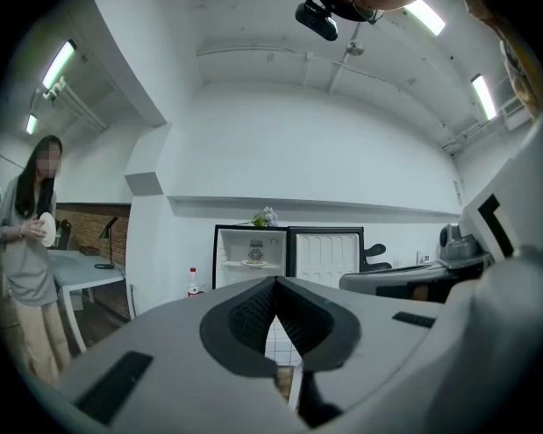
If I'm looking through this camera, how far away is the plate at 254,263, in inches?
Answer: The camera is 27.5 in from the plate at 254,263.
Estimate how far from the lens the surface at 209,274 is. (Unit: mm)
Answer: I'd say 973 mm.
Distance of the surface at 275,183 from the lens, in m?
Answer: 0.973 m, roughly.
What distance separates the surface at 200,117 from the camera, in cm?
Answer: About 105.3 cm.
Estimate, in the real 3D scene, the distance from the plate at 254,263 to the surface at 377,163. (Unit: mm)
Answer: It comes to 1494 mm.
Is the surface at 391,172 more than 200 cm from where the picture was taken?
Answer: No.
